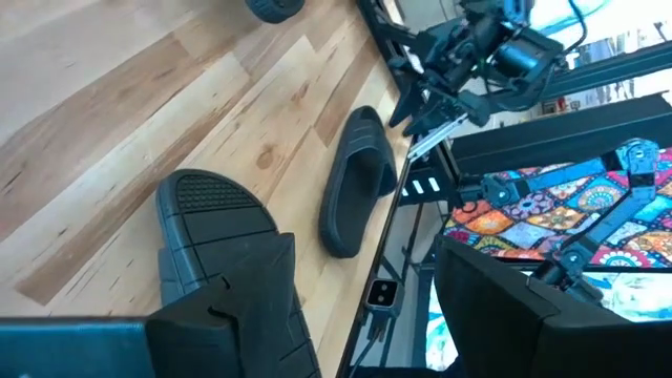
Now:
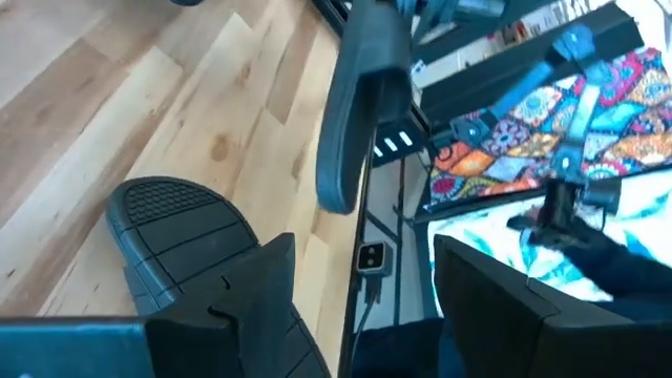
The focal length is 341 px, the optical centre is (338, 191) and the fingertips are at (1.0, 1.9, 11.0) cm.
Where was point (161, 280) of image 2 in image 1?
[194, 270]
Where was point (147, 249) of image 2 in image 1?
[188, 237]
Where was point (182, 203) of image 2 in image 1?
[225, 201]
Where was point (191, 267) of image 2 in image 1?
[223, 263]
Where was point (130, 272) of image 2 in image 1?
[165, 256]
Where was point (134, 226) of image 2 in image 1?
[181, 213]
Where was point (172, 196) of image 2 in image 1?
[218, 193]
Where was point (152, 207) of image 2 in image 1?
[199, 199]
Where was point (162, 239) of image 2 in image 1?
[202, 231]
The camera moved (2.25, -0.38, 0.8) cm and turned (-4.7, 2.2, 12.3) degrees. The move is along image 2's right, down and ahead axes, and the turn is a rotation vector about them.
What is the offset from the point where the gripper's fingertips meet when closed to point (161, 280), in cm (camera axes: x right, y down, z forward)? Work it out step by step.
Same point in image 1: (194, 270)
Lens distortion: small
Without the rotation = (194, 270) rotated by (4.7, -2.2, -12.3) degrees = (199, 272)
Parallax in x = 199 - 161 = 38 px
Pixels from centre = 199 - 338 = -139 px
Depth = (focal length * move right - pixels from centre * move ahead) / parallax = (341 * 2.25 - (-139) * 0.8) / 38 = (767.25 - (-111.2)) / 38 = 878.45 / 38 = 23.1 cm
Right of the camera = (x - centre x) * depth / focal length = (161 - 338) * 23.1 / 341 = -12.0 cm
Down from the camera = (y - centre y) * depth / focal length = (280 - 191) * 23.1 / 341 = 6.0 cm
Offset = (right, down, depth) - fingertips = (-12.0, 6.0, 23.1) - (1.0, 1.9, 11.0) = (-13.0, 4.1, 12.1) cm
If I closed now, would that point be between the fingertips? no
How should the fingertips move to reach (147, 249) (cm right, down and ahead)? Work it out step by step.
Same point in image 1: (188, 237)
Lens distortion: small
Without the rotation = (188, 237) rotated by (4.7, -2.2, -12.3) degrees = (184, 242)
Parallax in x = 184 - 147 = 37 px
Pixels from centre = 184 - 338 = -154 px
Depth = (focal length * move right - pixels from centre * move ahead) / parallax = (341 * 2.25 - (-154) * 0.8) / 37 = (767.25 - (-123.2)) / 37 = 890.45 / 37 = 24.1 cm
Right of the camera = (x - centre x) * depth / focal length = (147 - 338) * 24.1 / 341 = -13.5 cm
Down from the camera = (y - centre y) * depth / focal length = (249 - 191) * 24.1 / 341 = 4.1 cm
Offset = (right, down, depth) - fingertips = (-13.5, 4.1, 24.1) - (1.0, 1.9, 11.0) = (-14.5, 2.2, 13.1) cm
If I closed now, would that point be between the fingertips? no
